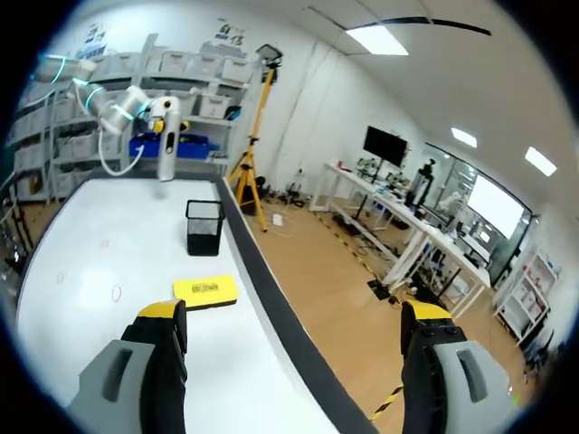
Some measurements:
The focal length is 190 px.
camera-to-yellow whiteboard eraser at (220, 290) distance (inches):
11.3
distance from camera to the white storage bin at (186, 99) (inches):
49.4
